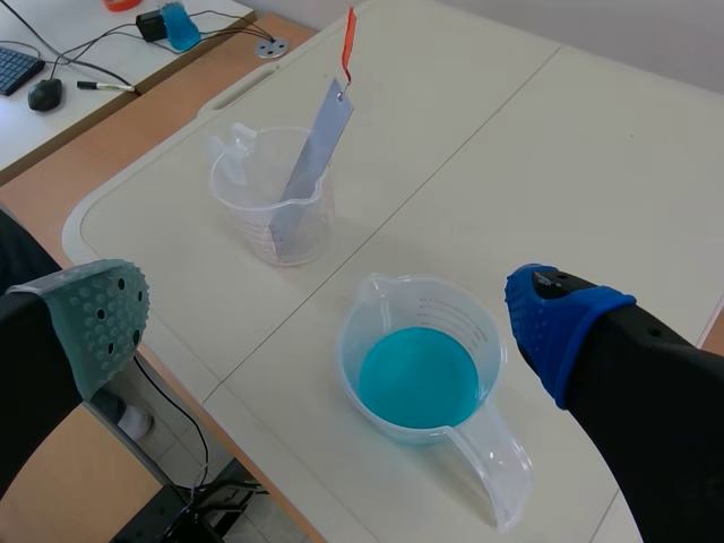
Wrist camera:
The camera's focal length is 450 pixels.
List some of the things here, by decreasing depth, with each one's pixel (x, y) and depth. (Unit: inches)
1. black power adapter: [151, 25]; 38.2 in
2. blue liquid: [182, 34]; 37.6 in
3. black computer mouse: [45, 95]; 35.0 in
4. clear plastic measuring cup: [250, 173]; 14.8 in
5. gray bookmark: [327, 129]; 12.6 in
6. blue liquid: [419, 355]; 11.8 in
7. clear plastic measuring cup: [410, 437]; 10.6 in

